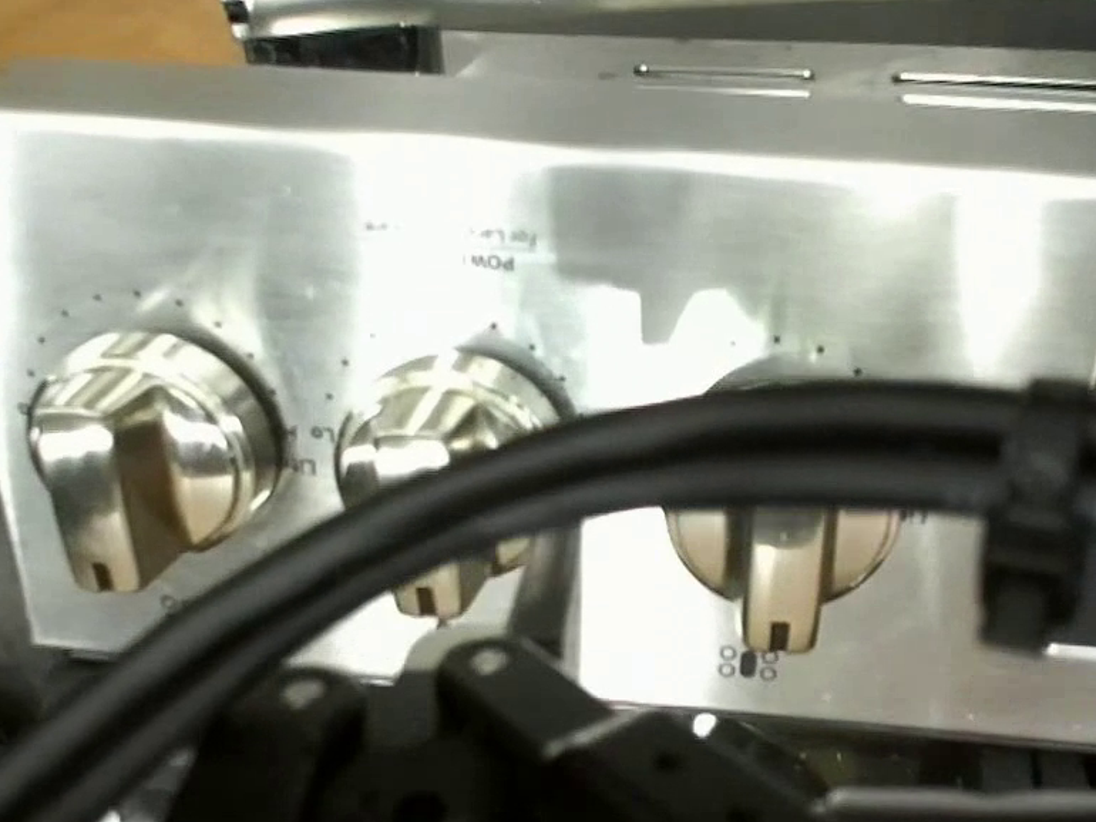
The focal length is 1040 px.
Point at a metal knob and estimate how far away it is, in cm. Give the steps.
Pixel: (155, 442)
Opposite edges: (82, 344), (203, 547)
Size in the image = √((203 - 82)² + (547 - 344)²) = 236 px
Physical size ≈ 5.0 cm
Distance = focal length · physical size / size in the image = 1040 · 5.0 / 236 = 22.0 cm
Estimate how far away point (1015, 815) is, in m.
0.10
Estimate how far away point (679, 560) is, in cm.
24.6
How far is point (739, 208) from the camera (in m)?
0.21
